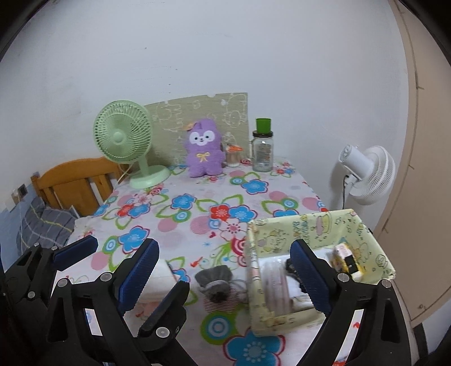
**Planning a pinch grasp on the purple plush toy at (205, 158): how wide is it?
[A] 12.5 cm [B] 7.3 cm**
A

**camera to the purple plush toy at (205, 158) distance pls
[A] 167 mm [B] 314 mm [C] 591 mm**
C

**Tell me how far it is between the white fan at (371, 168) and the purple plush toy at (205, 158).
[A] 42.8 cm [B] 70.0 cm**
B

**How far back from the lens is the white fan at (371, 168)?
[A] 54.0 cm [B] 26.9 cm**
A

